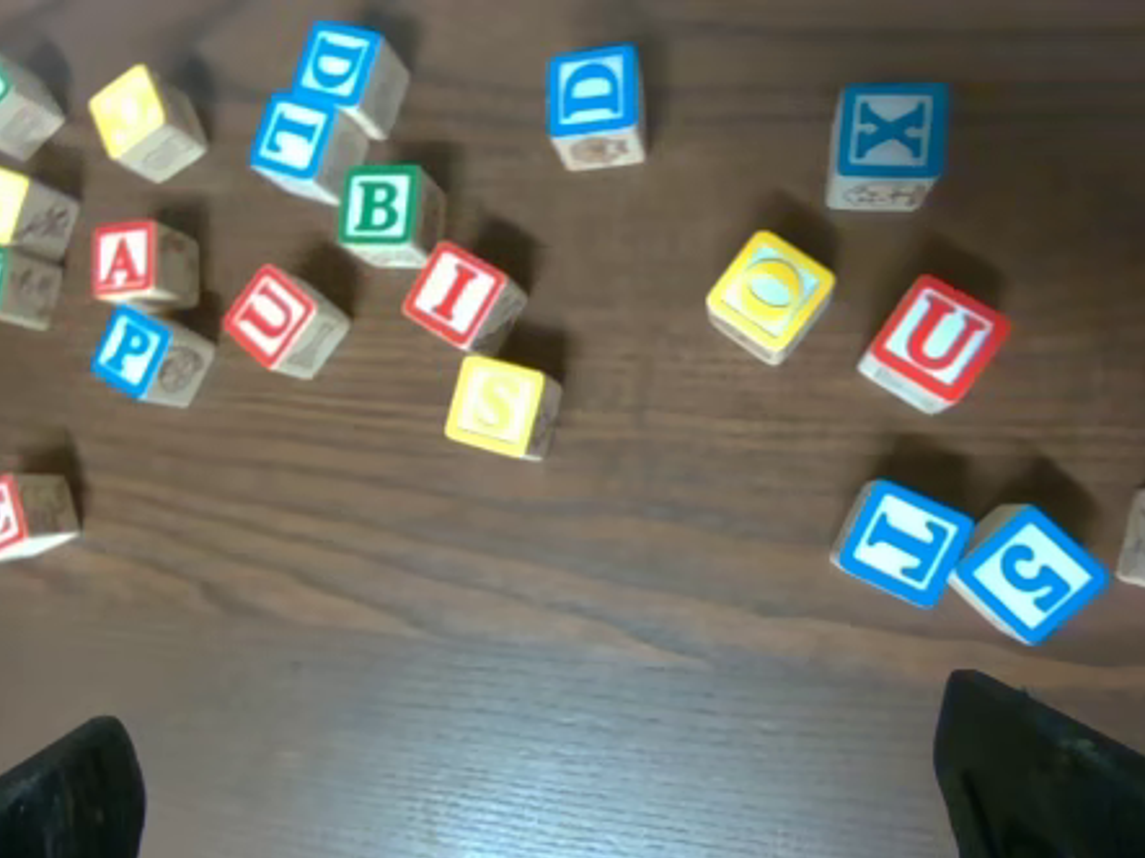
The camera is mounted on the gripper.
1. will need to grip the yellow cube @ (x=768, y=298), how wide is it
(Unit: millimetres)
To fit around the yellow cube @ (x=768, y=298), the fingers should spread 32 millimetres.
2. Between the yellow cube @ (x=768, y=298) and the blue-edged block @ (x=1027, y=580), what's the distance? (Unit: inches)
From the yellow cube @ (x=768, y=298) to the blue-edged block @ (x=1027, y=580) it is 4.4 inches.
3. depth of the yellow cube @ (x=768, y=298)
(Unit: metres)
The camera is separated from the yellow cube @ (x=768, y=298) by 0.267 metres.
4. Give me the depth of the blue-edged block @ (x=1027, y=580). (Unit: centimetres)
The estimated depth of the blue-edged block @ (x=1027, y=580) from the camera is 24.2 centimetres.
